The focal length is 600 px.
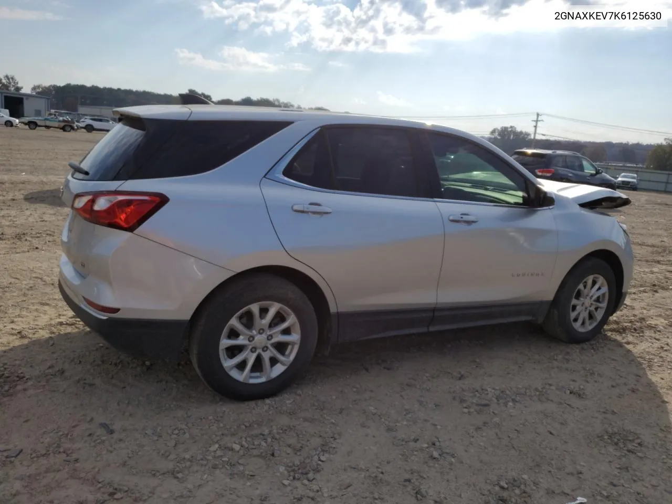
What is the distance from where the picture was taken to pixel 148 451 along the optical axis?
3.16m

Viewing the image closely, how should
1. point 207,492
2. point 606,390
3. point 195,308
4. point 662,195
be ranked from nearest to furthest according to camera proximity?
point 207,492, point 195,308, point 606,390, point 662,195

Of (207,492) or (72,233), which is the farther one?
(72,233)

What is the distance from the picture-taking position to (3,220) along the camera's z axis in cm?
858

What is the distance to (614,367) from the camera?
4730 mm

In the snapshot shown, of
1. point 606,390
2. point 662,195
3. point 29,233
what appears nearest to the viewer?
point 606,390

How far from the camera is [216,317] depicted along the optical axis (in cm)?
348

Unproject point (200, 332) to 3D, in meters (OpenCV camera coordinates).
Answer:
(-0.79, 0.47, 3.48)

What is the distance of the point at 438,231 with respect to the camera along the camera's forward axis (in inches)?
165

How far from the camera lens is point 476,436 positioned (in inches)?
139

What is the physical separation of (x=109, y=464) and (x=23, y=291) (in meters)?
3.00

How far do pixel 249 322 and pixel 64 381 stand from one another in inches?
50.3

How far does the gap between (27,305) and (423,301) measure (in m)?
3.34

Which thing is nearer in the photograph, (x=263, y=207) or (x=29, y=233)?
(x=263, y=207)

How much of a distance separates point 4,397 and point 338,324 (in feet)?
6.80

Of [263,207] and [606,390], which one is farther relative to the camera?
[606,390]

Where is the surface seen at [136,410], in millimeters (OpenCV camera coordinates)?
(-1191, 944, 3570)

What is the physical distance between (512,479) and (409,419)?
2.45 ft

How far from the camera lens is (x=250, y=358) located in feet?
12.0

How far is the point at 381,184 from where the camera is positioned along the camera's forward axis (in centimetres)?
411

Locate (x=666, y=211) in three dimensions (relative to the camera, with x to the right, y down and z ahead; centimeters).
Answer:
(1126, -137, 2041)

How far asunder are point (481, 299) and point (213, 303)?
82.9 inches

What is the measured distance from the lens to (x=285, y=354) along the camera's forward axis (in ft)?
12.5
